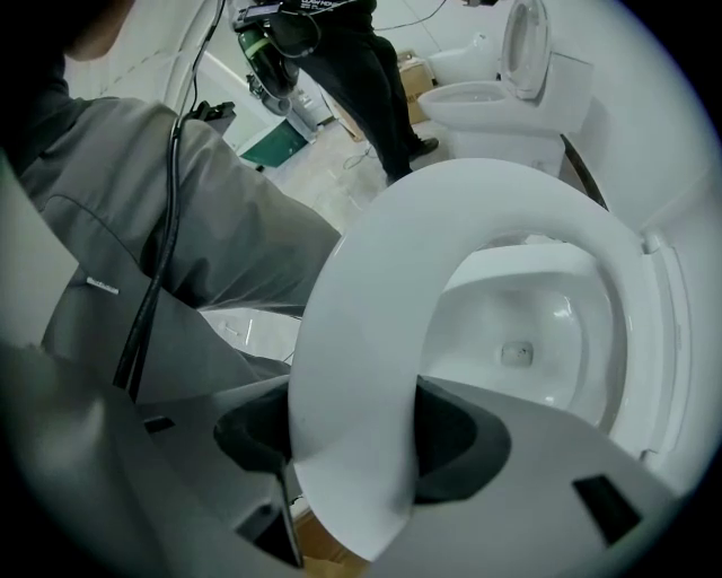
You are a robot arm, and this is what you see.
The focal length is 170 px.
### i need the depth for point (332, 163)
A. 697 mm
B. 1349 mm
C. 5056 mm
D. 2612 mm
B. 1349 mm

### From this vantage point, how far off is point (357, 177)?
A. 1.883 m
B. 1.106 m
B. 1.106 m

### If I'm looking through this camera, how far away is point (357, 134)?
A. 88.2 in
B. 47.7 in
B. 47.7 in

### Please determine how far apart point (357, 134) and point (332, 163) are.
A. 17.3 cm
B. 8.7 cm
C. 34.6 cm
C. 34.6 cm

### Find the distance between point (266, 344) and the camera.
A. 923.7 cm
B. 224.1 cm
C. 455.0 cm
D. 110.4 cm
D. 110.4 cm

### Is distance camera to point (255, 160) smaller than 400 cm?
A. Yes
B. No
A. Yes

